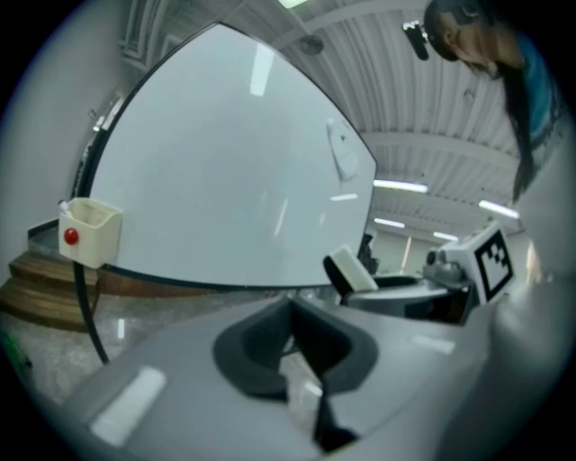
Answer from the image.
the eraser at (349, 270) camera distance (cm) = 13
point (315, 150) depth value (cm) = 50
farther target (point (238, 264), point (281, 257)) = point (281, 257)
point (206, 311) distance from viewpoint (cm) = 119
